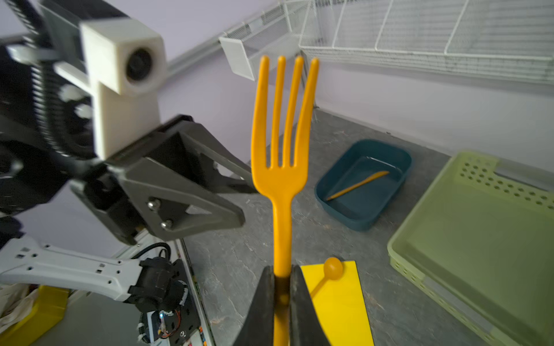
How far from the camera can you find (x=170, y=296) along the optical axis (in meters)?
0.445

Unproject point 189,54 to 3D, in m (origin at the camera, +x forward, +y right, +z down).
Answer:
(0.554, -0.260, -0.300)

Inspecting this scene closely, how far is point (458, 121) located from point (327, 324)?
21.63 inches

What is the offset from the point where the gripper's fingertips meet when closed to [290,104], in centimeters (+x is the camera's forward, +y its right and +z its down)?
(0.4, 0.7, -8.0)

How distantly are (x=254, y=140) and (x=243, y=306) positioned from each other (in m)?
0.480

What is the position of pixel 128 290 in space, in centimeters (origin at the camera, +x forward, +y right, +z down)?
(37.0, -29.0, 22.2)

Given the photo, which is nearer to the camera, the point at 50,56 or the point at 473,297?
the point at 50,56

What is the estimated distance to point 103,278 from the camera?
356 mm

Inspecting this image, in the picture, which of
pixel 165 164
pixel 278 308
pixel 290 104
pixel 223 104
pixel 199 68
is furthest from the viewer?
pixel 223 104

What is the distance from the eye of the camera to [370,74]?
2.004 ft

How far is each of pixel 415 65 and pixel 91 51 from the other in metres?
0.452

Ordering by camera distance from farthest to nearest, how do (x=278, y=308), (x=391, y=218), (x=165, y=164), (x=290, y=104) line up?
(x=391, y=218) > (x=165, y=164) > (x=290, y=104) > (x=278, y=308)

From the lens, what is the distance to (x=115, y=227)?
14.0 centimetres

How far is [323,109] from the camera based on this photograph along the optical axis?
87.6 centimetres

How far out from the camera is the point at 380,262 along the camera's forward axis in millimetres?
412

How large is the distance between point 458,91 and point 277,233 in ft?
1.975

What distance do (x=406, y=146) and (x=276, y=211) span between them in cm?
63.9

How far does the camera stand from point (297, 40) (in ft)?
1.922

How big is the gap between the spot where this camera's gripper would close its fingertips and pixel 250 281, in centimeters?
44.0

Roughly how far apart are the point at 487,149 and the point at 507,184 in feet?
0.412

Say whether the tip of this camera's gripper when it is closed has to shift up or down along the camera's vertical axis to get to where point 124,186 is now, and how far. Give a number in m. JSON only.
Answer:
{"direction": "up", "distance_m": 0.038}

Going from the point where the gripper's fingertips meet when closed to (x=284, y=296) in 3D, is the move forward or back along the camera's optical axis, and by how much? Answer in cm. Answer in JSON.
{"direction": "back", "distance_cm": 2.2}

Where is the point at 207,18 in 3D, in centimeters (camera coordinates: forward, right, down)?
(56.5, -21.2, -40.4)

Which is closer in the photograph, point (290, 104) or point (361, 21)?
point (290, 104)

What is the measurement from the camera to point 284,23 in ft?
2.233

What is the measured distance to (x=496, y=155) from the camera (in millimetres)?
472

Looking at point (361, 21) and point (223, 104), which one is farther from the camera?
point (223, 104)
